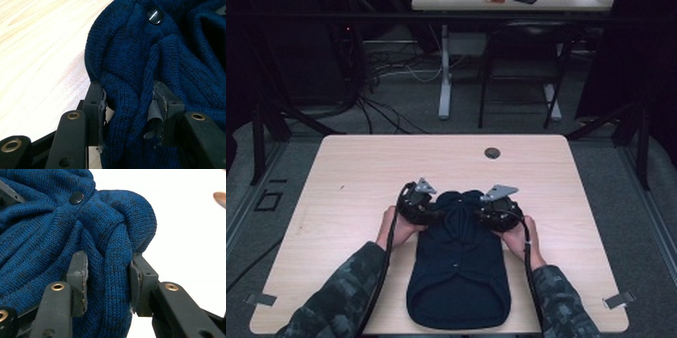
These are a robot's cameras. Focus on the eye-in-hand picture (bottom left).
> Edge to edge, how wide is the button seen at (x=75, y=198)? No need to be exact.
The button seen at (x=75, y=198) has a width of 0.01 m.
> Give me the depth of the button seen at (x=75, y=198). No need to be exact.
The camera is separated from the button seen at (x=75, y=198) by 0.11 m.
